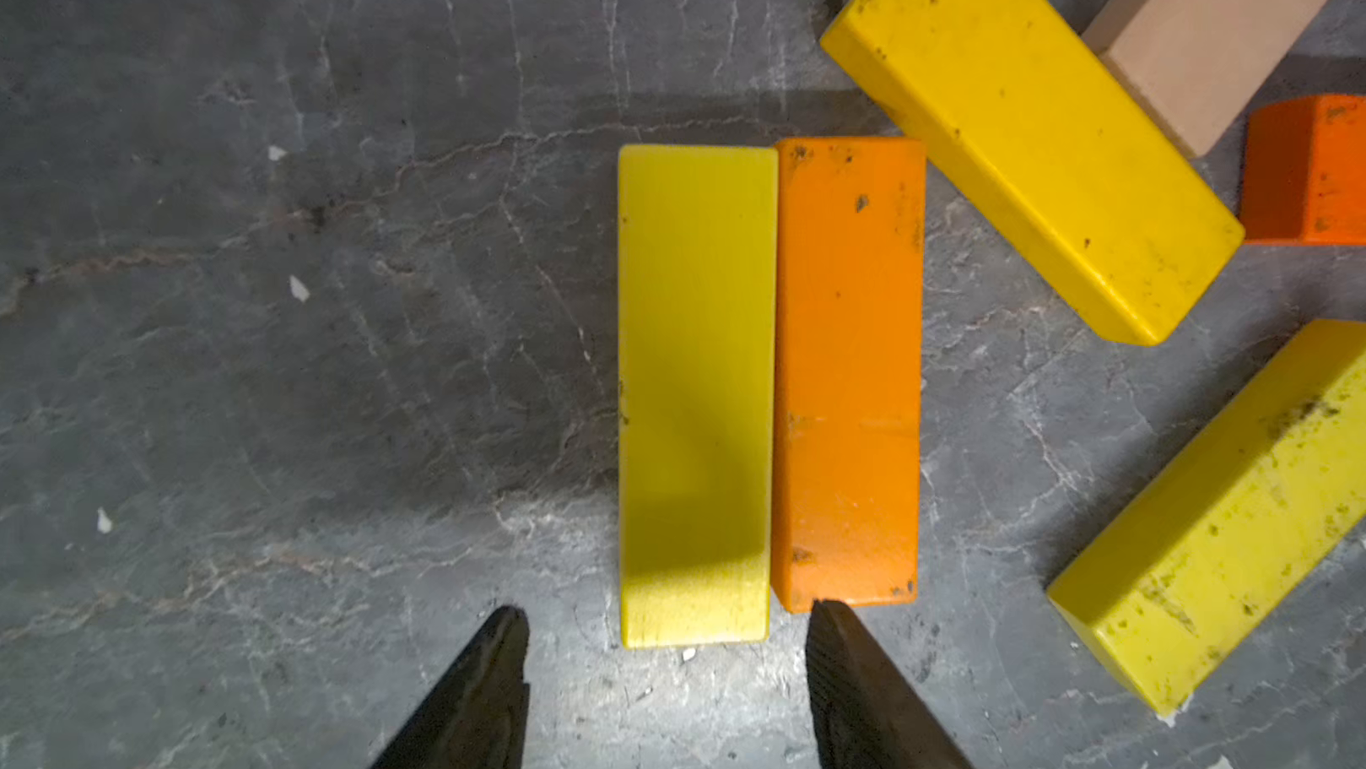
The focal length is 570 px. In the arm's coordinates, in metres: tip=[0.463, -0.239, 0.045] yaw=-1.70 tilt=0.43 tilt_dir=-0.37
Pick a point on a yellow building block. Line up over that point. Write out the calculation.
Yellow building block: pixel (1332, 423)
Where the gripper would land: (661, 601)
Error right in the picture ≈ 0.144 m
Error up in the picture ≈ 0.029 m
Picture right, in the arm's axes = (cos(yaw), sin(yaw)) = (cos(-1.70), sin(-1.70)) = (-0.129, -0.992)
Picture up, in the arm's axes = (-sin(yaw), cos(yaw)) = (0.992, -0.129)
Move = error right × picture right + error up × picture up = 0.144 × (-0.129, -0.992) + 0.029 × (0.992, -0.129) = (0.010, -0.147) m
Goal = tip + move = (0.463, -0.239) + (0.010, -0.147) = (0.473, -0.386) m
Distance to move = √(0.010² + (-0.147)²) = 0.147 m
Lined up before the move (within 0.02 m)? 0.147 ≥ 0.02, so no
